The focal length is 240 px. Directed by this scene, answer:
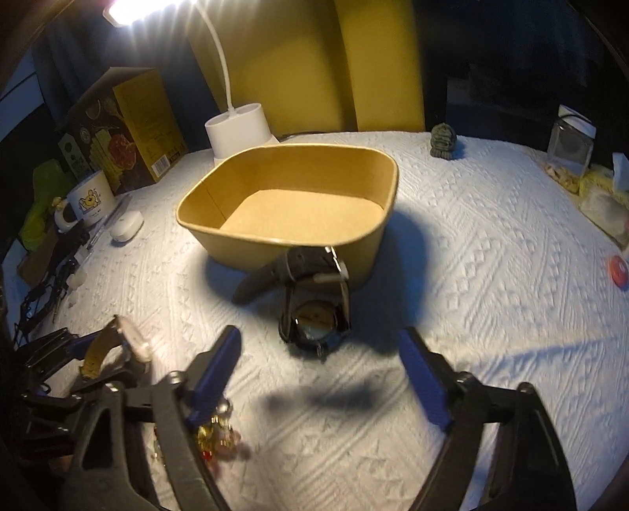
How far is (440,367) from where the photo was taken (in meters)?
0.07

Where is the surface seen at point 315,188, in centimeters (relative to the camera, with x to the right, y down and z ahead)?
(-0.2, -7.2, 22.7)

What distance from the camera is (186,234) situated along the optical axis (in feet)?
0.78

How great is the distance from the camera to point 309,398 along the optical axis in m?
0.12

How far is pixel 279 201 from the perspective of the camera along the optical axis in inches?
9.15

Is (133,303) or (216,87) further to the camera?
(216,87)

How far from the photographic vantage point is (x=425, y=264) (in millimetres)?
167

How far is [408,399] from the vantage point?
0.11 meters

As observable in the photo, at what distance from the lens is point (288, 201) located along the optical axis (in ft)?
0.76

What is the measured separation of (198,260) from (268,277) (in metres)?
0.14

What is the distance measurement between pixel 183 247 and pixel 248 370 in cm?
15.6

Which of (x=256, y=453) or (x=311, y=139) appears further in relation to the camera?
(x=311, y=139)

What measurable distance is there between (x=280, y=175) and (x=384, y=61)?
22.1 centimetres

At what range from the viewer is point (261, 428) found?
0.12 meters

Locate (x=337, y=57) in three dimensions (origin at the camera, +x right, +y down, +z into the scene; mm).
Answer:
(29, -306, 260)

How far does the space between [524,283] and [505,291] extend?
24 mm

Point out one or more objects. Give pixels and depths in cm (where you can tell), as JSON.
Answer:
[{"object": "mug", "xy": [89, 201]}, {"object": "jar", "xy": [570, 146]}, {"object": "small figurine", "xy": [444, 142], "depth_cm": 24.0}, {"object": "tan tray", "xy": [287, 240]}, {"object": "black watch", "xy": [315, 311], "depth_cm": 15.5}]

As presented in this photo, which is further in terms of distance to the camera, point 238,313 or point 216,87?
point 216,87
